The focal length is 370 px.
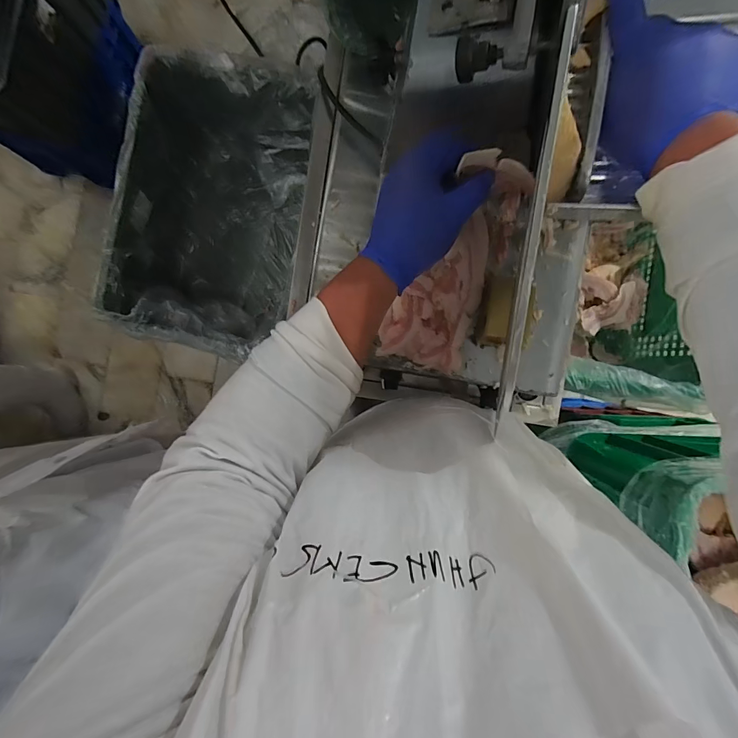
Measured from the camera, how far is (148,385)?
1.65 m

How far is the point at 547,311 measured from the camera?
44.0cm

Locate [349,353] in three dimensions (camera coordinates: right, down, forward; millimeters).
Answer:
(-17, -13, 319)

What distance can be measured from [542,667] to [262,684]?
11.5 centimetres

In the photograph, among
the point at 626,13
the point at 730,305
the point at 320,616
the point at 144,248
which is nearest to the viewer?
the point at 320,616

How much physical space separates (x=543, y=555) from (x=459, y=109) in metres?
0.37

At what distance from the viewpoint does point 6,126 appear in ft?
3.81

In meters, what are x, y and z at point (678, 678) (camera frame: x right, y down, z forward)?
(0.136, 0.136, 0.165)

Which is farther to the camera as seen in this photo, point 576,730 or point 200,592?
point 200,592

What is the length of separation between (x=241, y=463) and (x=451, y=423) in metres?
0.19

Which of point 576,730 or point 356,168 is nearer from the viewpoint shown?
point 576,730

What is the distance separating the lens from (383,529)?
234mm

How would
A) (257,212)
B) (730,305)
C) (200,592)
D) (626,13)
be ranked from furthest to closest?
(257,212) → (626,13) → (730,305) → (200,592)

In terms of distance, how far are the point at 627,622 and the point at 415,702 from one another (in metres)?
0.12

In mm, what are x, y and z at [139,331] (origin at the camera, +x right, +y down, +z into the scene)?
(-413, -68, 674)

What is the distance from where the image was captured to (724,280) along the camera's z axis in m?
0.24

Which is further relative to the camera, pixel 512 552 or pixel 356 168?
pixel 356 168

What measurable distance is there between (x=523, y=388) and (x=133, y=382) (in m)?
1.64

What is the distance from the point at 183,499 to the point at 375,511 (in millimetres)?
129

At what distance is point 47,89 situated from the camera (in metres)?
1.07

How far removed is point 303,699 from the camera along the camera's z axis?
0.486ft

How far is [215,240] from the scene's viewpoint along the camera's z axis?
911 mm

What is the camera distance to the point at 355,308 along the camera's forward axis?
1.024 ft
